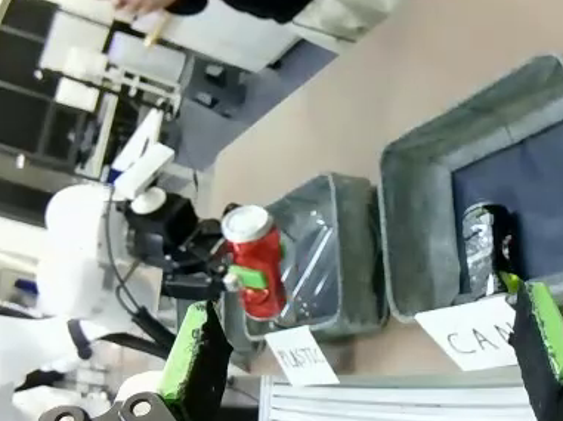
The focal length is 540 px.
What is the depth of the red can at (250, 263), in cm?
56.2
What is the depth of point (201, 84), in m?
3.949
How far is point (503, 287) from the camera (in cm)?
53.4
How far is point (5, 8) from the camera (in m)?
4.428
